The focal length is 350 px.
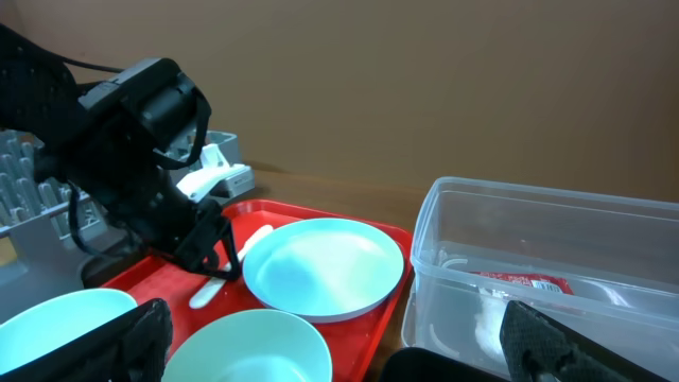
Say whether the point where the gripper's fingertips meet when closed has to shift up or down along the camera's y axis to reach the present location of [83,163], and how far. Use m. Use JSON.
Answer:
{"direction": "up", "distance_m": 0.054}

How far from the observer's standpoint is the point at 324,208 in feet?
1.83

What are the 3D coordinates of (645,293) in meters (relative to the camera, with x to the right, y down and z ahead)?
(0.326, 0.109, 0.359)

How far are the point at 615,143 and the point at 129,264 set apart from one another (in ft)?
2.21

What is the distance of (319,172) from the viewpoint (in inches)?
26.77

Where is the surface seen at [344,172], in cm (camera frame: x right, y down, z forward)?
(1.5, -3.3, 65.9)

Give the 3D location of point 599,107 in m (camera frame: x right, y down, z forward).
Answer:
(0.363, -0.113, 0.469)

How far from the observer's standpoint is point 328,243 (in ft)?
1.52

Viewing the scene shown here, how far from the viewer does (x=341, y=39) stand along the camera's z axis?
0.56 metres

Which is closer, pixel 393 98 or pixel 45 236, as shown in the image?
pixel 45 236

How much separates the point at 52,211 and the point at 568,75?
65.0cm

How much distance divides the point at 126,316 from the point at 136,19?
809 millimetres

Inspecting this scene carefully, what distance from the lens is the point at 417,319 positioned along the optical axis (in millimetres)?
307

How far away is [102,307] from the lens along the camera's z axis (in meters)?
0.32

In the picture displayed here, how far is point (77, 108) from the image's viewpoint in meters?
0.23

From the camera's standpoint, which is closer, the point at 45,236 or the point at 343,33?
the point at 45,236

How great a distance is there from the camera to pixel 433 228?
1.186 feet

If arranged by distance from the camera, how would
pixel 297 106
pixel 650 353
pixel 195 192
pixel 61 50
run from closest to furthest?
pixel 650 353
pixel 195 192
pixel 297 106
pixel 61 50

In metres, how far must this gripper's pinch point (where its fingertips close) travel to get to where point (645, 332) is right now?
0.23

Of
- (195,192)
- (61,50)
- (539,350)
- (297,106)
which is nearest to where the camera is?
(539,350)

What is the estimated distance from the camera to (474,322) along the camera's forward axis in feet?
0.84

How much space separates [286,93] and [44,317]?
1.560 feet

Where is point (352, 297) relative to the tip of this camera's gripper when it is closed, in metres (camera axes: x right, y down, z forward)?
(0.018, 0.080, 0.273)

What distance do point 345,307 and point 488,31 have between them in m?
0.42

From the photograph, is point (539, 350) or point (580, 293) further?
point (580, 293)

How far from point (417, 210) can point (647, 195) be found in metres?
0.33

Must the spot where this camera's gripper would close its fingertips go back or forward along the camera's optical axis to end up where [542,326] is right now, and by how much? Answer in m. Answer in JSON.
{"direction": "back", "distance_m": 0.018}
